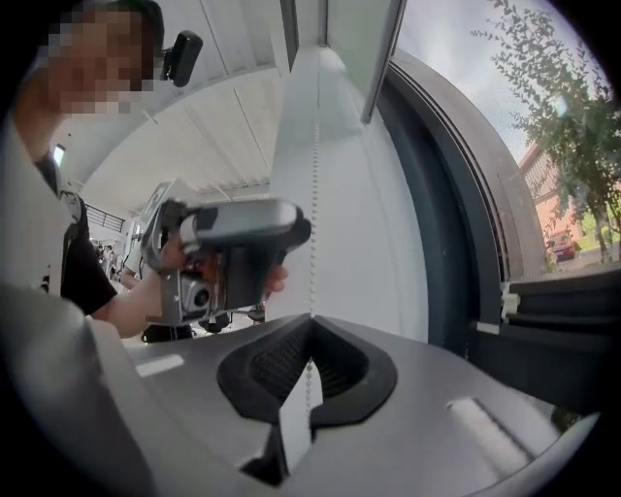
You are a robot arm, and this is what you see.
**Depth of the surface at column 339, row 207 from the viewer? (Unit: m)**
About 0.207 metres

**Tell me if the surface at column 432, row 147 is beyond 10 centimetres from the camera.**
Yes

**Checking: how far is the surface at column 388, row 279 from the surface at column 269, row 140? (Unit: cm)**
About 216.5 centimetres

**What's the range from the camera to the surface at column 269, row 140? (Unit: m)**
About 1.644 metres

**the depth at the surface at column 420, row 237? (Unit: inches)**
About 7.7 inches

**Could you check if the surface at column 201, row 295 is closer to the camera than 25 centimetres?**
Yes

